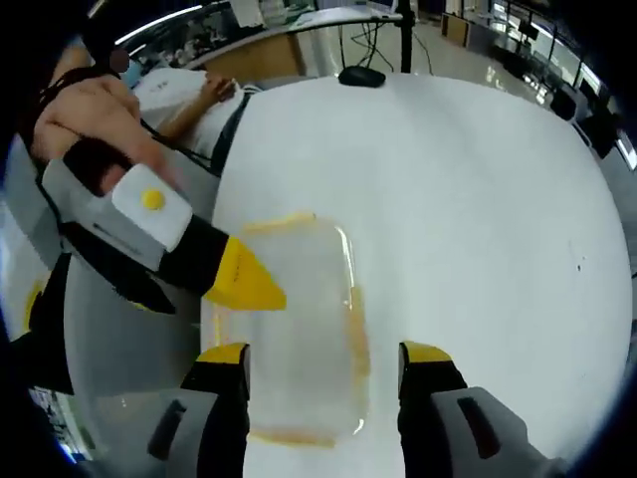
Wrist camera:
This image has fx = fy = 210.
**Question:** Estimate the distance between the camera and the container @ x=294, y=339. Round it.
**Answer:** Approx. 0.20 metres.

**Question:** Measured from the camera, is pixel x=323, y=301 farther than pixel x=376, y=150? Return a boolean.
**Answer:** False

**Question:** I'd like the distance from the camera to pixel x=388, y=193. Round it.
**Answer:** Approx. 0.24 metres.

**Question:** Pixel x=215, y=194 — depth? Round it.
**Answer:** Approx. 0.30 metres.

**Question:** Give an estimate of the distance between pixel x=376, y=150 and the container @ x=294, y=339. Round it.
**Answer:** Approx. 0.26 metres.

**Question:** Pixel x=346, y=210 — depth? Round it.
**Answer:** Approx. 0.24 metres.

